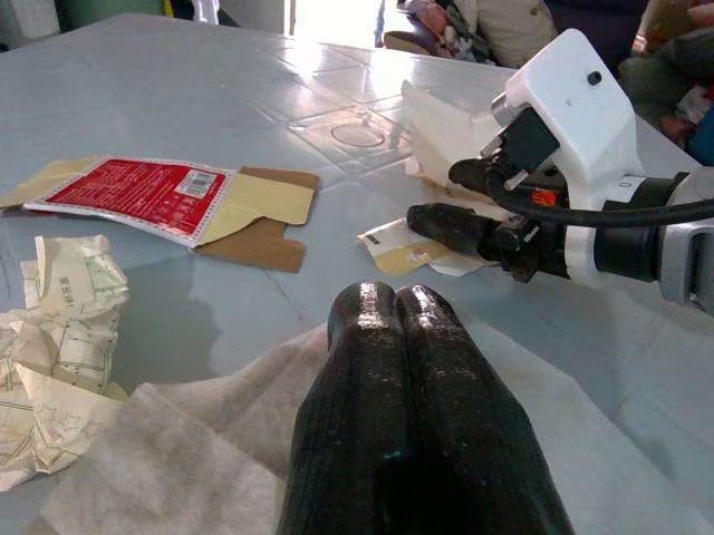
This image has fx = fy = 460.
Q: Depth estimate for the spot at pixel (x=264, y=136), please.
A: Close to 15.4in.
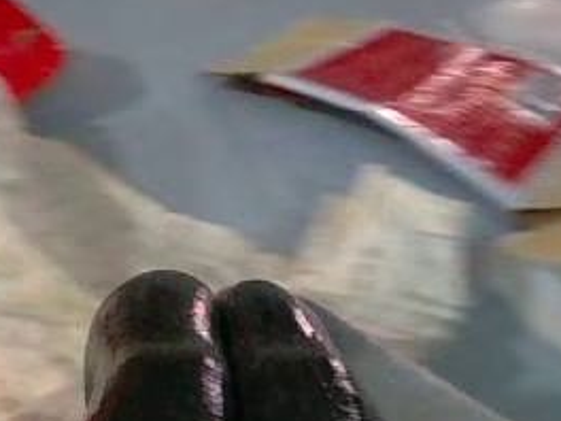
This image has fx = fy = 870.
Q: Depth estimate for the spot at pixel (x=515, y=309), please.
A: Close to 9.1in.
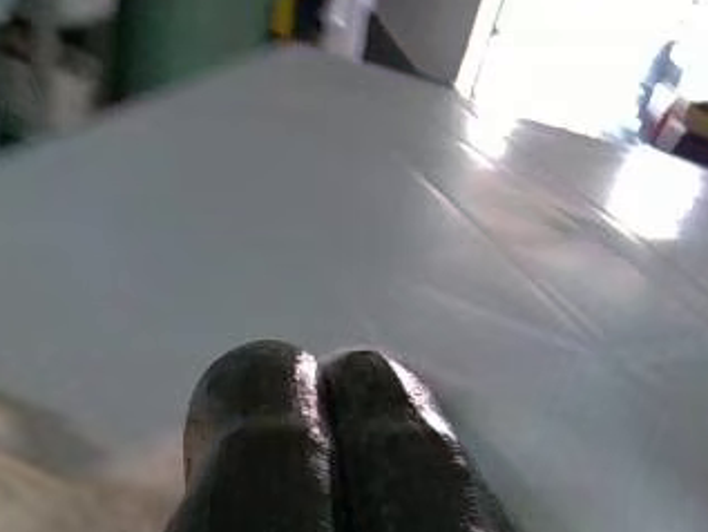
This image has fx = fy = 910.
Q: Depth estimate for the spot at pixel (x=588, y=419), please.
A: Close to 15.2in.
